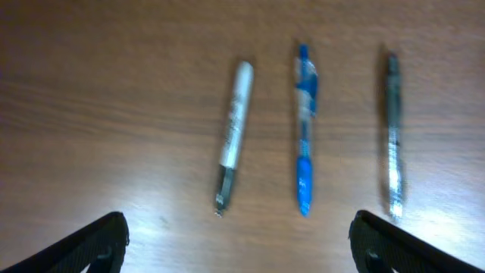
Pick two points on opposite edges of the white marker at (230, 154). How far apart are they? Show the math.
Physical size ≈ 14.1 cm
Endpoints: (219, 216), (247, 62)
Size in pixels = √((247 - 219)² + (216 - 62)²) = 157 px
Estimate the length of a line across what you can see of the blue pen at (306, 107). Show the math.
Physical size ≈ 14.4 cm
Endpoints: (306, 45), (306, 216)
Size in pixels = 216 - 45 = 171 px
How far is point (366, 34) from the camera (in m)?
0.182
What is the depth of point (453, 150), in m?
0.197
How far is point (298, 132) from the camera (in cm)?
20.6
